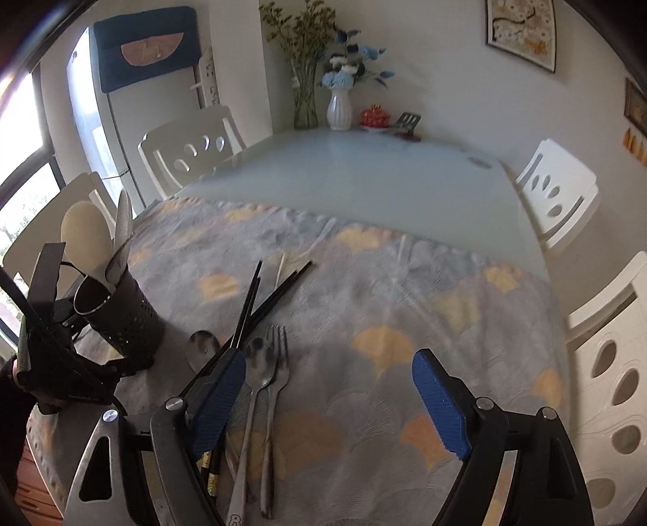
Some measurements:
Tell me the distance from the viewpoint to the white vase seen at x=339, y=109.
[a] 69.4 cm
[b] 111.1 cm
a
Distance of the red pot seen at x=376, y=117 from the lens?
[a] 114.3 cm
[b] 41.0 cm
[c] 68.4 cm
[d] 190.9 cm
c
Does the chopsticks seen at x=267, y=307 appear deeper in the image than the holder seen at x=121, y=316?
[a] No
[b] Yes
b
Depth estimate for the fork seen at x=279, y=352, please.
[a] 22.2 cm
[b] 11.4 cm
a
